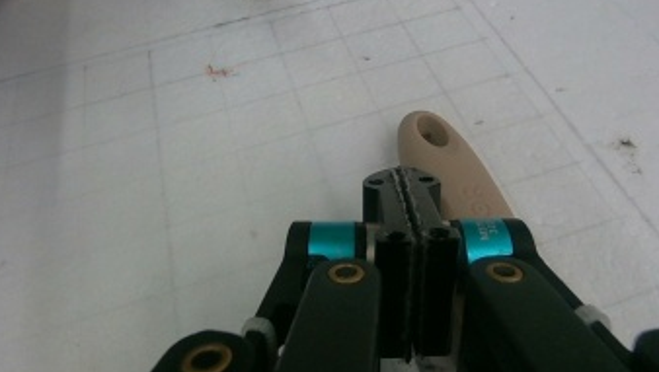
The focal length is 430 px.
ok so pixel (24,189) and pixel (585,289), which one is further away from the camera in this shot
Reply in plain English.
Of the two, pixel (24,189) and pixel (585,289), the farther is pixel (24,189).
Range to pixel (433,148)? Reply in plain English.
Pixel (433,148) lies at roughly 103 mm from the camera.
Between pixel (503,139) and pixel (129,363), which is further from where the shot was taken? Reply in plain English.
In terms of distance to the camera, between pixel (129,363) and pixel (503,139) the larger belongs to pixel (503,139).
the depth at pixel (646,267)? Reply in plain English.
From the lens, pixel (646,267) is about 103 mm away.
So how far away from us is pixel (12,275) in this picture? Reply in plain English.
The estimated depth of pixel (12,275) from the camera is 122 mm.
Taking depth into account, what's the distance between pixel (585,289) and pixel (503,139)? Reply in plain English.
Measured in 3D, the distance from pixel (585,289) to pixel (503,139) is 50 mm.
